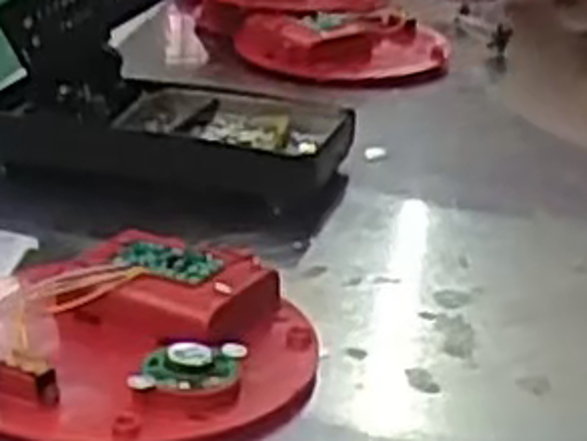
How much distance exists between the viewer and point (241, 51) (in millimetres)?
754

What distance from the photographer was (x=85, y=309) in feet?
1.383

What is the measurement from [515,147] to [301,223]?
0.543ft

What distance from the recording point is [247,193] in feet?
1.791

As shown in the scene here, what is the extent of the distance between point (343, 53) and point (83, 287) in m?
0.349

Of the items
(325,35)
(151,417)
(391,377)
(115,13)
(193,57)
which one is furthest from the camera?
(193,57)

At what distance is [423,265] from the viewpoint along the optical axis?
485mm

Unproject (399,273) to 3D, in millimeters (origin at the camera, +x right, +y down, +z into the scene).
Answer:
(38, 19, 482)

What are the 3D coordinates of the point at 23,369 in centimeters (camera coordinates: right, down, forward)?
(-7.9, 4.4, 37.7)

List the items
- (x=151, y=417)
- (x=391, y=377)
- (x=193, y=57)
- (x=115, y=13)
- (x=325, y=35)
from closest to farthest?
(x=151, y=417) → (x=391, y=377) → (x=115, y=13) → (x=325, y=35) → (x=193, y=57)

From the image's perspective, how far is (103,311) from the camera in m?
0.420

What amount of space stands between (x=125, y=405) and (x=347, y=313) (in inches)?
4.16

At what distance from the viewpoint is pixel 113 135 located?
0.544 m

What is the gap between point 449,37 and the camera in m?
0.799

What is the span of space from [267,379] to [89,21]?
9.35 inches

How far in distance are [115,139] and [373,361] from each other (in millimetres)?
175

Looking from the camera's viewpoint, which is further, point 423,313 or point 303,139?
point 303,139

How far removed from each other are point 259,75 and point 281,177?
0.228m

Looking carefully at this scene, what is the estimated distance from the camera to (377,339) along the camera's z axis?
439 mm

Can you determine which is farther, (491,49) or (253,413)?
(491,49)

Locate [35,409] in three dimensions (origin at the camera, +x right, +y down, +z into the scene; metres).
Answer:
(-0.074, 0.054, 0.371)

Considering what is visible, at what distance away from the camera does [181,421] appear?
367 mm

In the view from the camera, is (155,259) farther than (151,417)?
Yes
